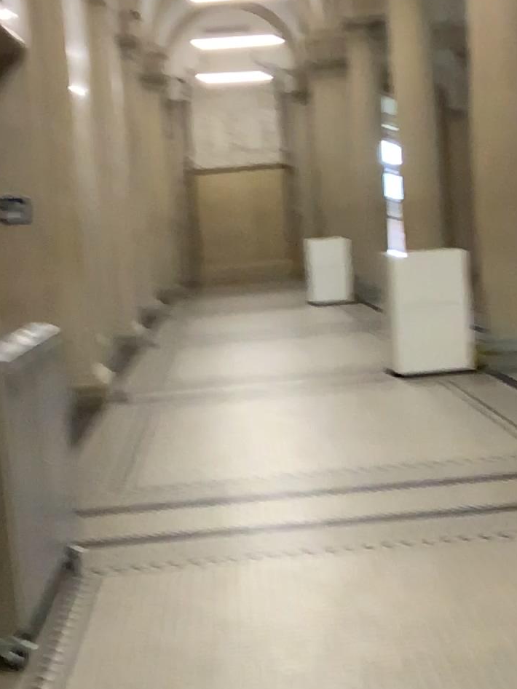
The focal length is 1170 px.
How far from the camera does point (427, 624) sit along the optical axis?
3.86m

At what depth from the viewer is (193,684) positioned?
3503mm

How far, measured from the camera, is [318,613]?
13.3 feet

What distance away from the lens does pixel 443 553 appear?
464 centimetres
